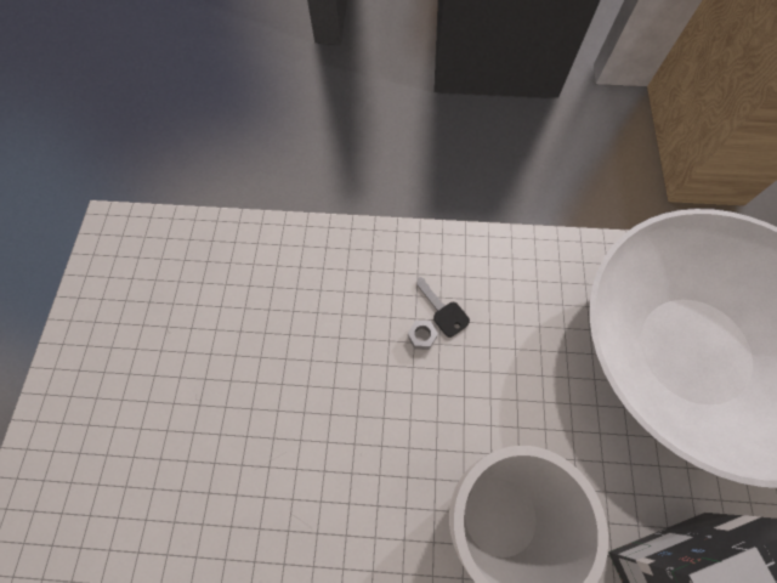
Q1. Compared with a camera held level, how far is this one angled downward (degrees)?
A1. 68 degrees

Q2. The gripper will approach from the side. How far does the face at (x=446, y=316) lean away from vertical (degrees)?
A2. 90 degrees

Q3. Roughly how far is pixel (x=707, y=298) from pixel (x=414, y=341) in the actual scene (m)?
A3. 0.19 meters

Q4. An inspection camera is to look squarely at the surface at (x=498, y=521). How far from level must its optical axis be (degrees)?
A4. 90 degrees

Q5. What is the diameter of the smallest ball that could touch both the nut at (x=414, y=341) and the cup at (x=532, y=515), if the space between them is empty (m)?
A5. 0.07 meters

